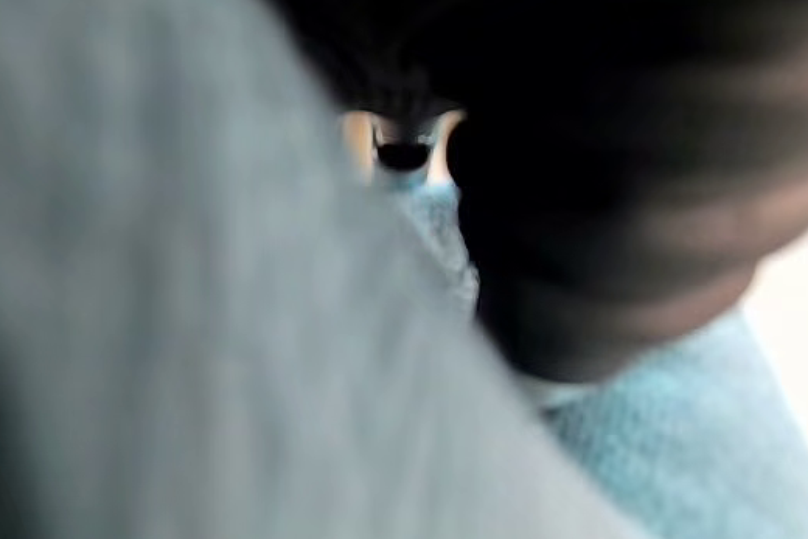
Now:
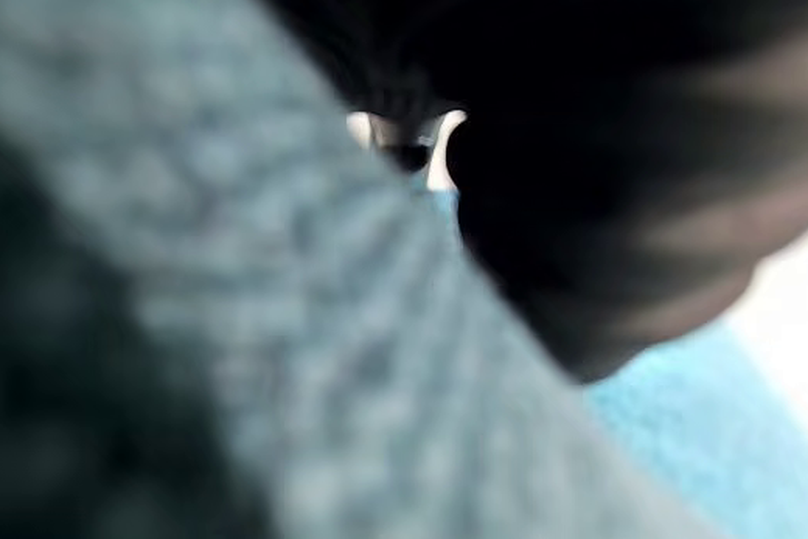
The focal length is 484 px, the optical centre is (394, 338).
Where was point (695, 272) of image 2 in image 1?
on the gripper
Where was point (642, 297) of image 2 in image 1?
on the gripper
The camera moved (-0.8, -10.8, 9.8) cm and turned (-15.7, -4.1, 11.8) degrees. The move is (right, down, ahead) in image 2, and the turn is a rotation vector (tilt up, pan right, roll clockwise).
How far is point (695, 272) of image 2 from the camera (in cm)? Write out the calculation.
Match in image 1: it moves with the camera, so can't triangulate
Depth by eye: about 5.6 cm
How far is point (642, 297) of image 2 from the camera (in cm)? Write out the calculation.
Match in image 1: it moves with the camera, so can't triangulate
Depth by eye: about 6.0 cm
